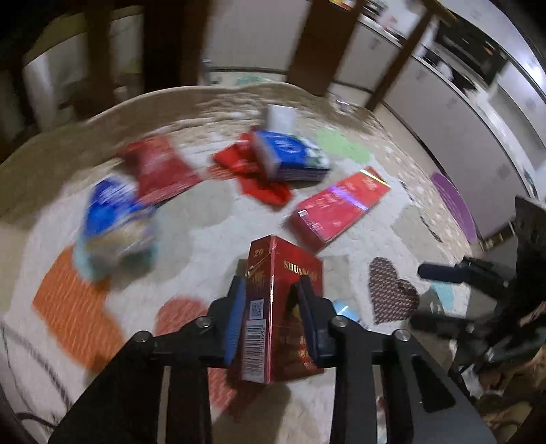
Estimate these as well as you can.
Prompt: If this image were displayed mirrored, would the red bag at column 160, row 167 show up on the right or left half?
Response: right

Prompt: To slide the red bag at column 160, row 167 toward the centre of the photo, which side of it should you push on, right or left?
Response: left

